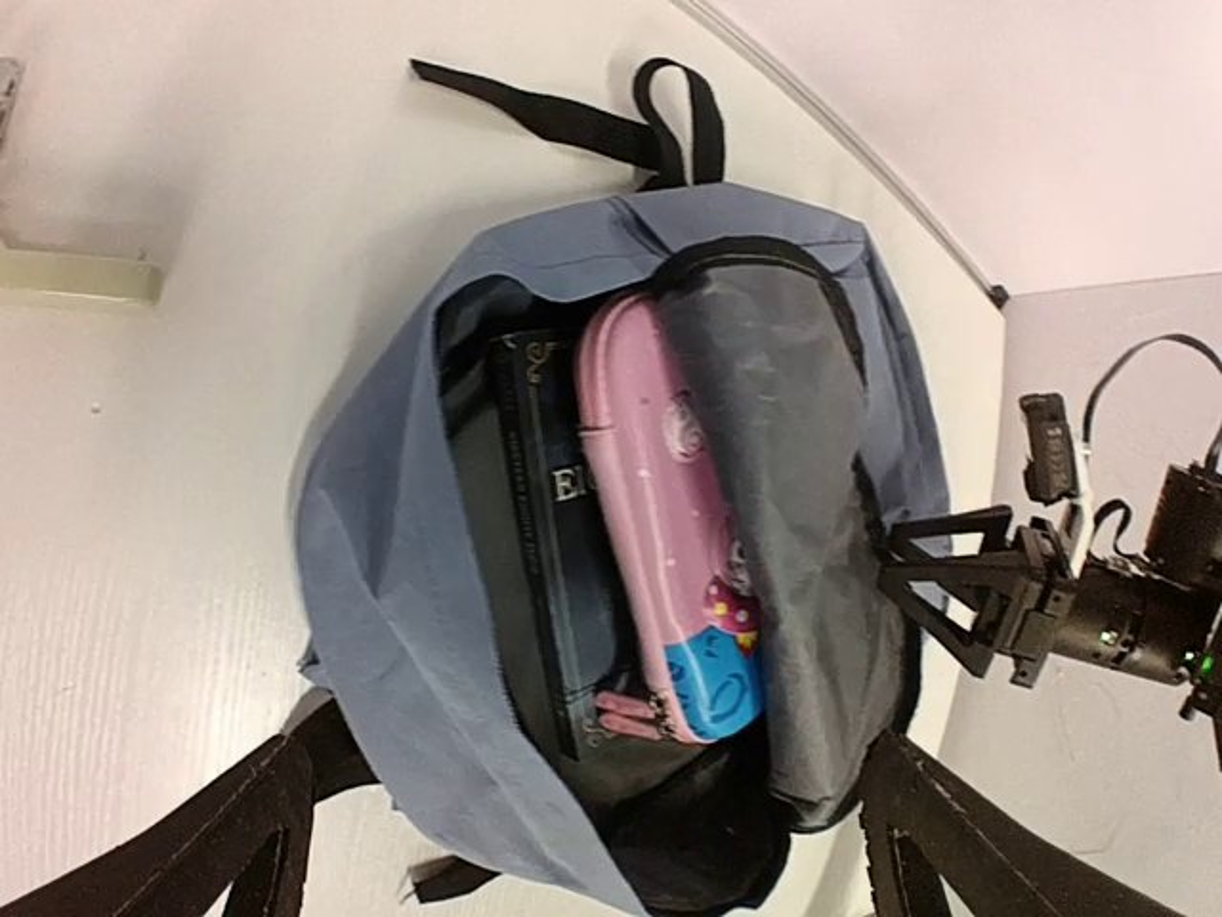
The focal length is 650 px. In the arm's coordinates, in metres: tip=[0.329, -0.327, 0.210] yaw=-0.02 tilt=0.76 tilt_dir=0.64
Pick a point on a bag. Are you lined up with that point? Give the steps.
Bag: at (783, 323)
Going straight down, the gripper lands at: (331, 584)
Error right in the image ≈ 0.160 m
Error up in the image ≈ 0.101 m
Image right, in the arm's axes = (cos(yaw), sin(yaw)) = (cos(-0.02), sin(-0.02)) = (1.000, -0.020)
Image up, in the arm's axes = (-sin(yaw), cos(yaw)) = (0.020, 1.000)
Move = error right · image right + error up · image up = 0.160 · (1.000, -0.020) + 0.101 · (0.020, 1.000) = (0.162, 0.098) m
Goal = tip + move = (0.329, -0.327) + (0.162, 0.098) = (0.491, -0.229) m
Length of the move = √(0.162² + 0.098²) = 0.189 m
Lined up (within 0.02 m)? 0.189 ≥ 0.02, so no
